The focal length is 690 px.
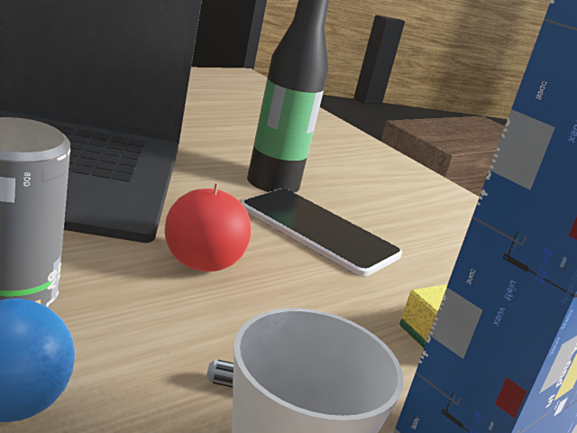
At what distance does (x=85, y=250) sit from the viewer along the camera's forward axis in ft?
1.854

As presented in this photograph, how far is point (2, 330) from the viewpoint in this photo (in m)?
0.359

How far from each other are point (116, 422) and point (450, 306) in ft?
0.687

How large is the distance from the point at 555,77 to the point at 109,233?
414mm

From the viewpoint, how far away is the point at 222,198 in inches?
21.88

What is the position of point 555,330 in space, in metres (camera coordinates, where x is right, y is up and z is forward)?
(0.109, -0.047, 0.284)

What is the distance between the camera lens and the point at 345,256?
0.634m

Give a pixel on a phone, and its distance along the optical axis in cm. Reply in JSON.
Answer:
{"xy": [323, 231], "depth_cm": 67.1}

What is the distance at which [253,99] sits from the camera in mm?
1042

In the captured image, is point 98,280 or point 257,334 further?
point 98,280

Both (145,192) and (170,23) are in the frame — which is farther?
(170,23)

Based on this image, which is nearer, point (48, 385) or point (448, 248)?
point (48, 385)

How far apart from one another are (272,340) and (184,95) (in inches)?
17.36

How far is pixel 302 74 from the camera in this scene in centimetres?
69.1

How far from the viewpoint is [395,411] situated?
46.7 centimetres

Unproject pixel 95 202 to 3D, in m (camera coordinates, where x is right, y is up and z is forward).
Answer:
(-0.172, 0.012, 0.617)

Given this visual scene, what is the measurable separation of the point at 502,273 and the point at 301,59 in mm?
437

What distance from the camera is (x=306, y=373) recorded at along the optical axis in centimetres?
40.8
